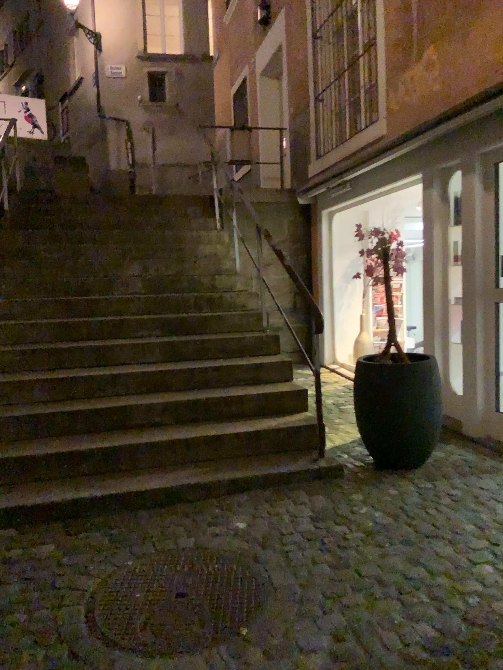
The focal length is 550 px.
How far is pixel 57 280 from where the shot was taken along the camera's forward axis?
4.90m

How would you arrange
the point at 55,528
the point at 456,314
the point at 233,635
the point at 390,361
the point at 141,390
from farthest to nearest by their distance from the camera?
the point at 456,314 → the point at 141,390 → the point at 390,361 → the point at 55,528 → the point at 233,635

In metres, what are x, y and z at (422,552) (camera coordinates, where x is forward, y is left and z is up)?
(2.43, -0.75, -0.98)

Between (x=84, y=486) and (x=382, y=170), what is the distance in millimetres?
3470

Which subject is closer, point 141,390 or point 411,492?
point 411,492

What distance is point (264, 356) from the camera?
4.32 m

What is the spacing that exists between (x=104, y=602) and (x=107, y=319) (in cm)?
264

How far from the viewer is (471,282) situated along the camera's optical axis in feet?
12.9

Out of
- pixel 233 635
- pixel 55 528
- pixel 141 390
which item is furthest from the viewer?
pixel 141 390

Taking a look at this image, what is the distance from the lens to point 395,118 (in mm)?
4492

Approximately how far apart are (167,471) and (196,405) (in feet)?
2.06

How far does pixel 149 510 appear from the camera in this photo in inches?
117

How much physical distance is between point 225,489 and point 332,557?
0.91m

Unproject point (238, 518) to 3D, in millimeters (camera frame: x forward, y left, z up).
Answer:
(2859, 62, -983)

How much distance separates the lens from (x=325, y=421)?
14.7 feet

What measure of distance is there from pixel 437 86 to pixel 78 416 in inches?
136

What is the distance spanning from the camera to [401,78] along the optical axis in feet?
14.8

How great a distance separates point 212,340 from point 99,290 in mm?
1162

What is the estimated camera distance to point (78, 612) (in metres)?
2.12

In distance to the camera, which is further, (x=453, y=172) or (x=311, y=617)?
(x=453, y=172)

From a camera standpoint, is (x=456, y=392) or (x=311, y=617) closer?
(x=311, y=617)

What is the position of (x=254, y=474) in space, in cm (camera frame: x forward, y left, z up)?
(325, -2, -86)

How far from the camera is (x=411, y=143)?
4285mm
